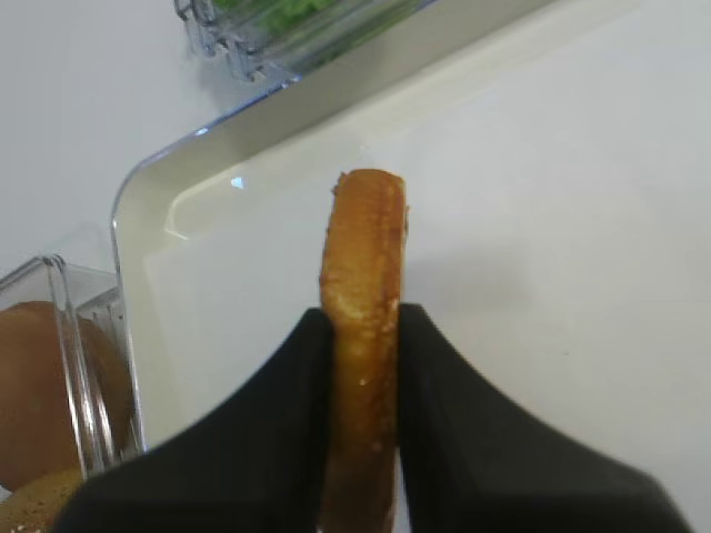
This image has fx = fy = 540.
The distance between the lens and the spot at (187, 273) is 269 mm.
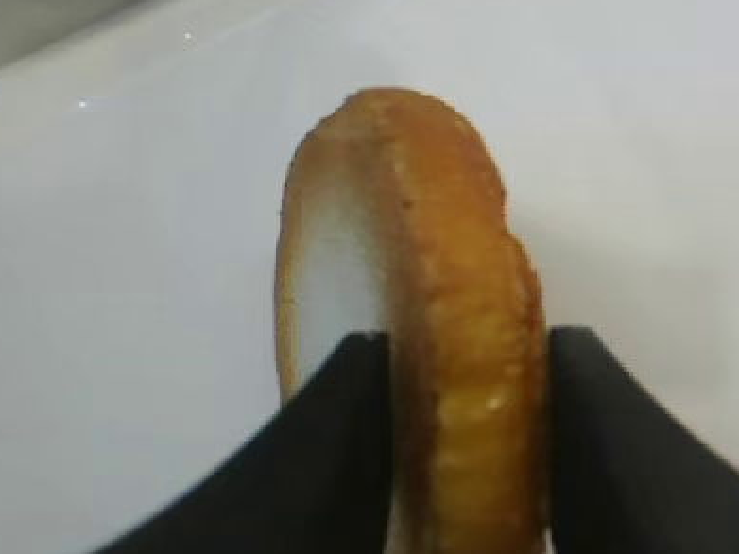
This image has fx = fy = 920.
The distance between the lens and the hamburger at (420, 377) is 107 mm.
